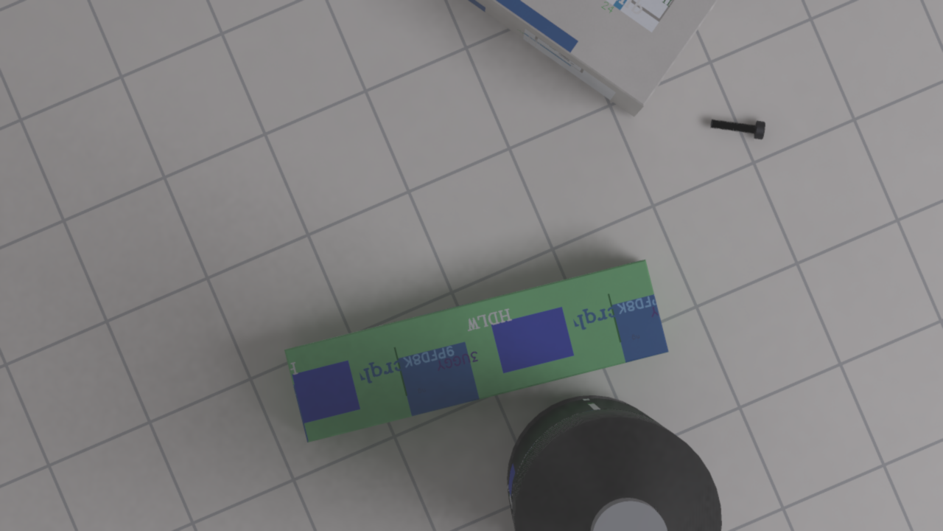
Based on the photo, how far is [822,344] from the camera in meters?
1.275

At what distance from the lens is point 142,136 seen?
1276 millimetres

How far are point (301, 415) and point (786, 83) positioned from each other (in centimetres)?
30.5

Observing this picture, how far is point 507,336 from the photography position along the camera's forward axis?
48.71 inches

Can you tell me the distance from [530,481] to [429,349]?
21.2cm

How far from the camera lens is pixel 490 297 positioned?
50.19 inches

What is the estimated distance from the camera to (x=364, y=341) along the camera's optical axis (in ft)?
4.059

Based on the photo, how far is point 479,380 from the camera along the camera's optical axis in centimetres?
123.7

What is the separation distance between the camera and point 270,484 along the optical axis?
4.179 feet

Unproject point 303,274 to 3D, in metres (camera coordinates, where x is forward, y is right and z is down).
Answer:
(1.275, -0.088, 0.005)

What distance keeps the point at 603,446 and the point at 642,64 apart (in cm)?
25.3

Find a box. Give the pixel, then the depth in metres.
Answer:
(476,350), 1.237 metres

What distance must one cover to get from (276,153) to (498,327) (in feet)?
0.494

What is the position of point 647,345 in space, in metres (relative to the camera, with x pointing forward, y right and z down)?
(1.237, 0.089, 0.040)

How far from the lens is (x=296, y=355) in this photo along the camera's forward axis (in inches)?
48.71
